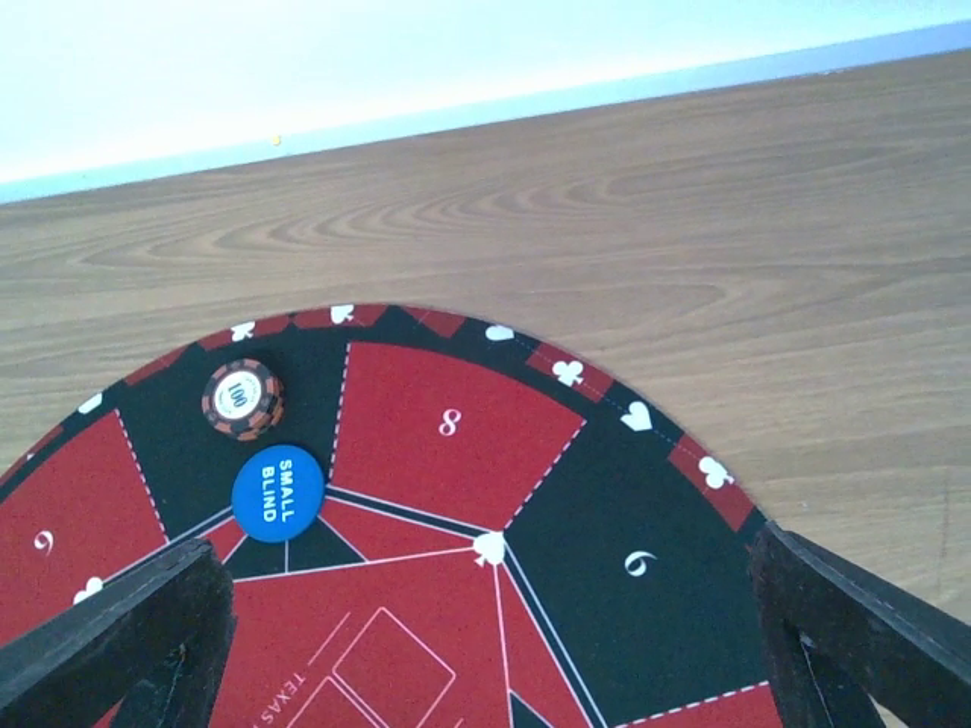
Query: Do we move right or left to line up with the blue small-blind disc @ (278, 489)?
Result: Confirmed: left.
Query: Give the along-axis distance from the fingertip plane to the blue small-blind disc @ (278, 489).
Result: Roughly 168 millimeters.
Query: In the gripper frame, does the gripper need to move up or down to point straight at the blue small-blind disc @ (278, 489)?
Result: You'd move down.
